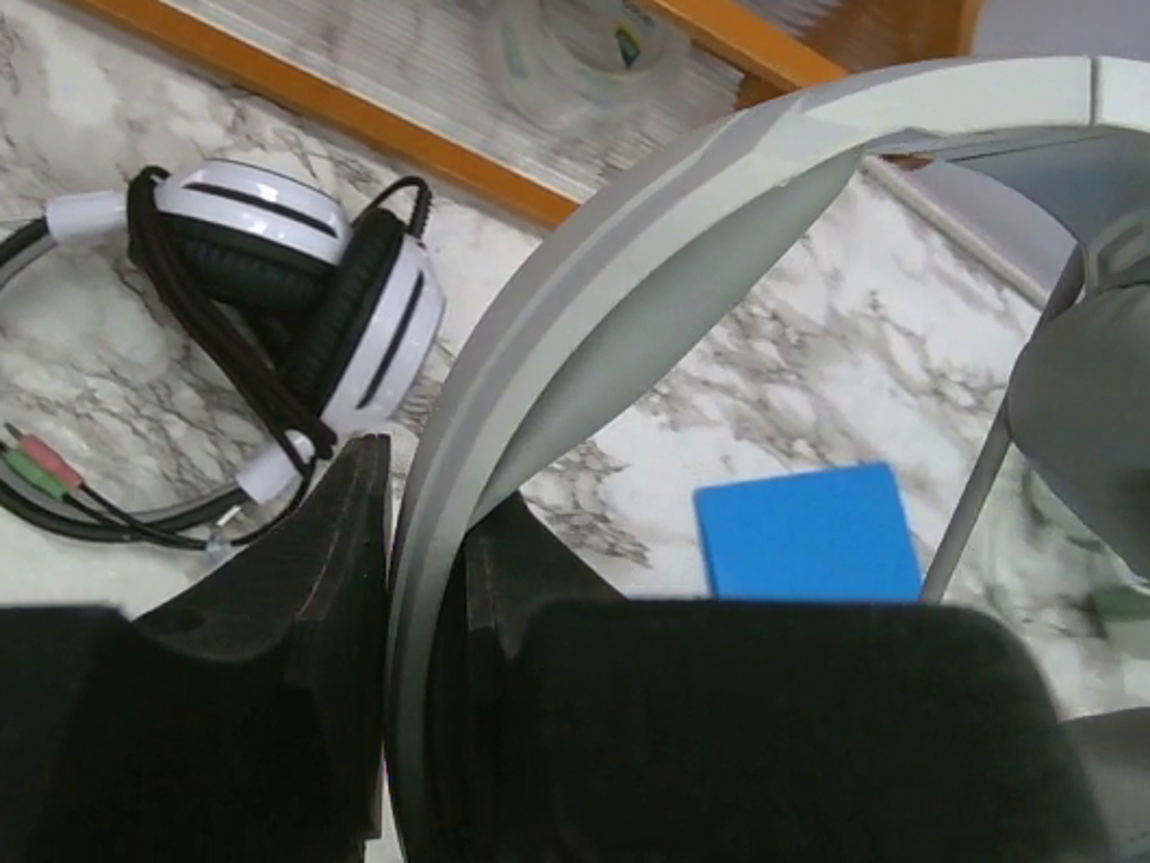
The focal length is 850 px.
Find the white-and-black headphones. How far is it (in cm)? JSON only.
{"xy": [339, 298], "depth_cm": 34.0}
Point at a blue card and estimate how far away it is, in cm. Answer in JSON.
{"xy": [812, 536], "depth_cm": 52.2}
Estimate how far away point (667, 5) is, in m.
0.360
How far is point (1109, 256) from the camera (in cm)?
12.0
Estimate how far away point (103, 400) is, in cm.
39.2
